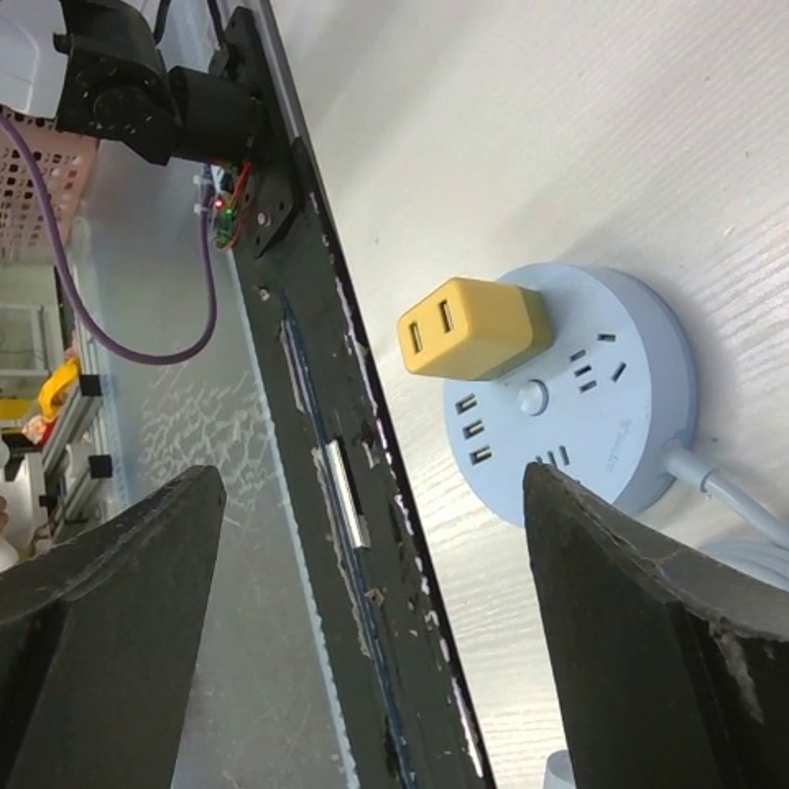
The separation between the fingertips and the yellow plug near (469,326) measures 11.4cm.
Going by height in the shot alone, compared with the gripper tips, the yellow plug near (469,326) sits higher.
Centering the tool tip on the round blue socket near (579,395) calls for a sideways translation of 7.8cm to the right.
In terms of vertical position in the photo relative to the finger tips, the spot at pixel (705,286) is further up.
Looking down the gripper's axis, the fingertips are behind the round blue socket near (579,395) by 8.8cm.
